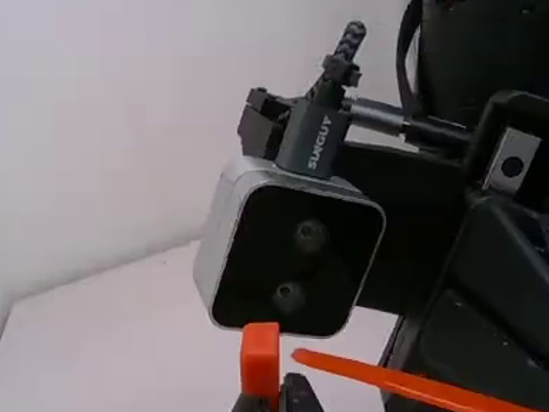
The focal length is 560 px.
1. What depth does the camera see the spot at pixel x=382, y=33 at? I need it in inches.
36in
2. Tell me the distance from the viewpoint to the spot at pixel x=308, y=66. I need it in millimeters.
900mm
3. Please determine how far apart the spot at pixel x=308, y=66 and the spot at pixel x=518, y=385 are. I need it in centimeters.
82cm
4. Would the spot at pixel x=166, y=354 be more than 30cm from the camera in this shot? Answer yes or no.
yes
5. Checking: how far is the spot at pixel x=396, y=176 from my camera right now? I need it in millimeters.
158mm
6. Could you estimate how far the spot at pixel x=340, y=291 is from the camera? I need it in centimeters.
15cm
